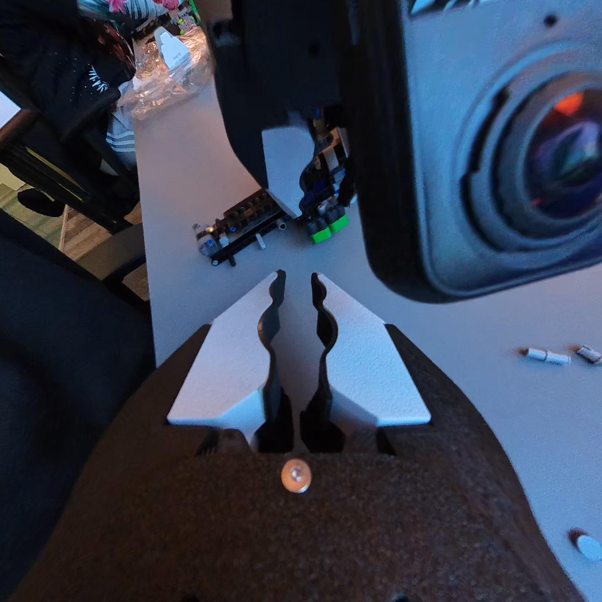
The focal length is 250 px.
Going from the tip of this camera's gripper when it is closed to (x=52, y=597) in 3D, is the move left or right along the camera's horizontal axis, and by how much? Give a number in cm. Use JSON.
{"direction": "left", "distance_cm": 3.5}

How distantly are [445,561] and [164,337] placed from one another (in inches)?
9.39

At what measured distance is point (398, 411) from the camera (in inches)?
2.57

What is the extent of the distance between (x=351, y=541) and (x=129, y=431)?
5.4 centimetres

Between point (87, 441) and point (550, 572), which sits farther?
point (87, 441)

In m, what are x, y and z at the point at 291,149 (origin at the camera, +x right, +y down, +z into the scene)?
(-0.005, -0.072, 0.120)

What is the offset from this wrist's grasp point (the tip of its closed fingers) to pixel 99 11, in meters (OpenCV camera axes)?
(-0.535, -0.754, 0.519)

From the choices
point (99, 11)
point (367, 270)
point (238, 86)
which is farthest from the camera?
point (99, 11)

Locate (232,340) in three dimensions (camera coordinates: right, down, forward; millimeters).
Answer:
(-24, 14, 87)

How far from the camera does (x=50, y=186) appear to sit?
1.818 ft

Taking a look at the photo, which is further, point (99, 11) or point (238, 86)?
point (99, 11)

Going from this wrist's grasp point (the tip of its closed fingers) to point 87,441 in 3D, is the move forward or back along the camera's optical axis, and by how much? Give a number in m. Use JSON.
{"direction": "forward", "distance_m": 0.062}

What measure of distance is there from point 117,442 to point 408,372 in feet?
0.254

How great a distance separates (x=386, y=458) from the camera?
0.171ft

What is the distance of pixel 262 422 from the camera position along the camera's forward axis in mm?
76

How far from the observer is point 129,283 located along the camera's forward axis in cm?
150.1

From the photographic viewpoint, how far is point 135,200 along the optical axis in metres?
1.111

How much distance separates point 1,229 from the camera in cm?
21.4

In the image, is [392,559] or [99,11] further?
[99,11]

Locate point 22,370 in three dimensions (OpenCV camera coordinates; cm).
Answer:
(-21.9, 5.5, 19.9)

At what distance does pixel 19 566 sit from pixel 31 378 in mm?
120

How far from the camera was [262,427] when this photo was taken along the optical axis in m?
0.163

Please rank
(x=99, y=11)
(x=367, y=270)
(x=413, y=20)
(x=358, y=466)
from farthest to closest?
(x=99, y=11), (x=367, y=270), (x=358, y=466), (x=413, y=20)

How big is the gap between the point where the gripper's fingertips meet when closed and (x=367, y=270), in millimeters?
60

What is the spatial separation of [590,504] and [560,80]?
158mm

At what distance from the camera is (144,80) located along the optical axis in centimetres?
49.7

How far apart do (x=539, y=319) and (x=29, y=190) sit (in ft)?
5.253
